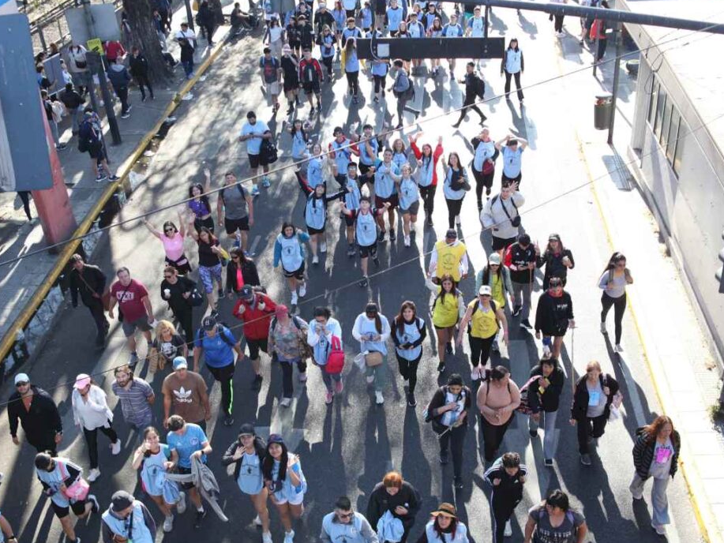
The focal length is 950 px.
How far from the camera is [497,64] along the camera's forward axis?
2295cm

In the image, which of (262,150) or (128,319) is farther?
(262,150)

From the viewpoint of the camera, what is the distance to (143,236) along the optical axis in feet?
51.4

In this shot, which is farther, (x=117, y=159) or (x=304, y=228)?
(x=117, y=159)

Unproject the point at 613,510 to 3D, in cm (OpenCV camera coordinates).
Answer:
(244, 231, 927)

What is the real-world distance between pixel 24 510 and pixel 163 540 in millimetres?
1701

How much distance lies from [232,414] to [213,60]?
16.0 m

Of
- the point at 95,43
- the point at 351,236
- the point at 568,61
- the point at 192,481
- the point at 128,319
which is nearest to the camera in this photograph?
the point at 192,481

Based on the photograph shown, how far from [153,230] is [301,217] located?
3805mm

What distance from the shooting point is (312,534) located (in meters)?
9.20

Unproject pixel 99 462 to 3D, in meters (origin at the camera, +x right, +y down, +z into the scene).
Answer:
(-2.90, 2.10, 10.42)

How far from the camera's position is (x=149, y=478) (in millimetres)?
8887

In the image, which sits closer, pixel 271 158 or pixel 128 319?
pixel 128 319

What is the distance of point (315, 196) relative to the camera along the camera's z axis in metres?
13.3

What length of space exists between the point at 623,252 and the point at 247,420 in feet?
21.0

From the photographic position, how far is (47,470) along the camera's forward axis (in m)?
8.55

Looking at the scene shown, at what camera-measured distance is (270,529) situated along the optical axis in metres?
9.29

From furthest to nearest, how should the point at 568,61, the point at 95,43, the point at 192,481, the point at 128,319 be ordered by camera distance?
1. the point at 568,61
2. the point at 95,43
3. the point at 128,319
4. the point at 192,481

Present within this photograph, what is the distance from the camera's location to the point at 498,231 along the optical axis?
12.9 metres

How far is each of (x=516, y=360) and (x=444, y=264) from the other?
4.77 ft

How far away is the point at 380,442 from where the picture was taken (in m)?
10.4

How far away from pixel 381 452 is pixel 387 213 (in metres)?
5.84

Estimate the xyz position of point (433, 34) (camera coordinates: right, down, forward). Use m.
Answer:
(1.65, -5.50, 22.10)
